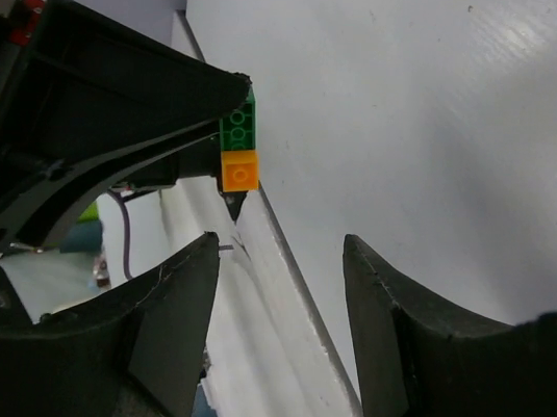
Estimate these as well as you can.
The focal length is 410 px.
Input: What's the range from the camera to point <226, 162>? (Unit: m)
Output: 0.181 meters
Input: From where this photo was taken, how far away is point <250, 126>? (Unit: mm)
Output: 181 millimeters
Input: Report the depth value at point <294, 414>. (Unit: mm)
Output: 499 millimeters
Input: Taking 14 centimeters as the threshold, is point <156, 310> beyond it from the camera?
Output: Nope
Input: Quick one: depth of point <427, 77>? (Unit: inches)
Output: 8.8 inches
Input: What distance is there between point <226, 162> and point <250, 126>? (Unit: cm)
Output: 1.9 centimeters
